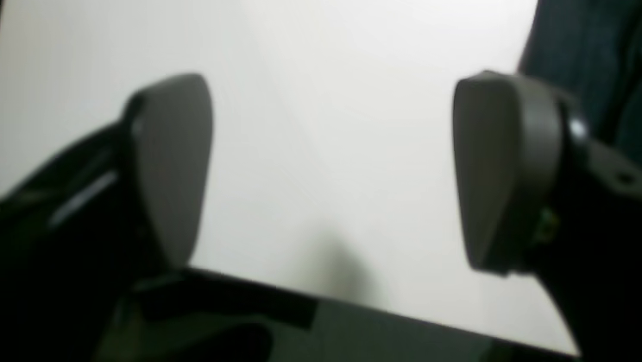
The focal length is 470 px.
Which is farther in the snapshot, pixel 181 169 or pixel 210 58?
pixel 210 58

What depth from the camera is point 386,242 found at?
18.4 cm

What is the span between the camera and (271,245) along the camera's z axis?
18.9 centimetres

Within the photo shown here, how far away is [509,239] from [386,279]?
0.350ft

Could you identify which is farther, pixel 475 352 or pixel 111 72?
pixel 475 352

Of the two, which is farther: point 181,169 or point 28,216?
point 181,169

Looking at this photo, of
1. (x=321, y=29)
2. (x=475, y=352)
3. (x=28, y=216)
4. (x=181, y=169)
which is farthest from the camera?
(x=475, y=352)

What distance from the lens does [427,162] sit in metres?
0.180

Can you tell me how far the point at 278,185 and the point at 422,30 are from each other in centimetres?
8.3

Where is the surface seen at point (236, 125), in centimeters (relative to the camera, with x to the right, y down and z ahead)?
(-3.4, -2.2, 18.9)

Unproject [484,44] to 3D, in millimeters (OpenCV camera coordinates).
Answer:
(63, -53, 175)

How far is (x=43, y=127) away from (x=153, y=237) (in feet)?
0.476

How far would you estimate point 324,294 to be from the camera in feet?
0.615

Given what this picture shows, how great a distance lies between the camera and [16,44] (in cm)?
19.8

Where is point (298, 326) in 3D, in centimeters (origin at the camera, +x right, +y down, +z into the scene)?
(-4.3, 29.3, 98.6)

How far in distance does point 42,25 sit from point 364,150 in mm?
145

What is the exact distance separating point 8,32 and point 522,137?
0.214 metres

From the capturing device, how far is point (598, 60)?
16.0 centimetres

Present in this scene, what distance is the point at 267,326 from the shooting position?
3.178 ft

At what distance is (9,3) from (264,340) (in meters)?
0.864

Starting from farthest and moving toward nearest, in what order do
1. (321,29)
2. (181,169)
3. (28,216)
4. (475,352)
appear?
1. (475,352)
2. (321,29)
3. (181,169)
4. (28,216)

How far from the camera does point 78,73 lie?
19.5 cm

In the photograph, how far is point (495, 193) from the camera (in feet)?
0.270
